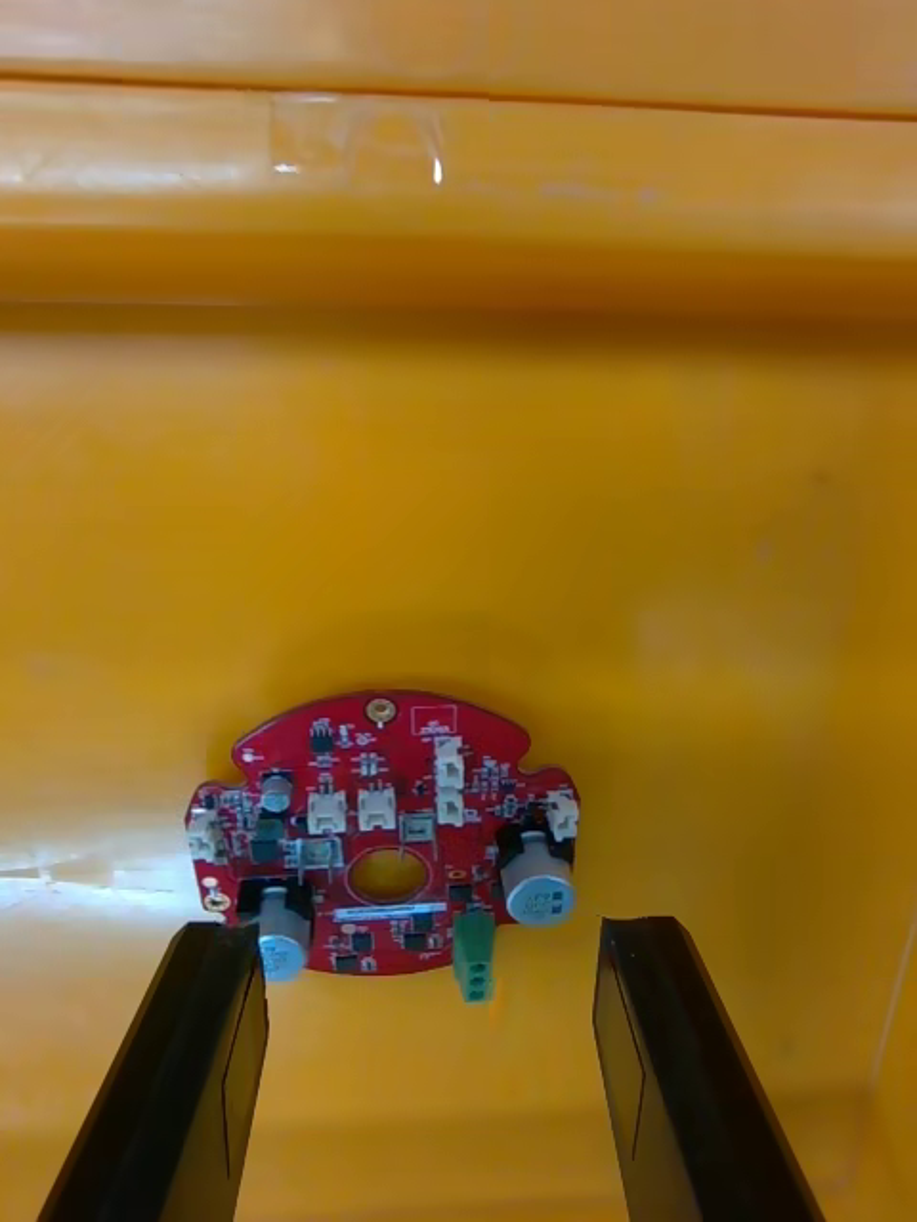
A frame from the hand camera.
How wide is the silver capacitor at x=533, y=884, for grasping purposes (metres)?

About 0.016 metres.

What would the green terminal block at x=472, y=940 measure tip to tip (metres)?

I'd put the green terminal block at x=472, y=940 at 0.022 metres.

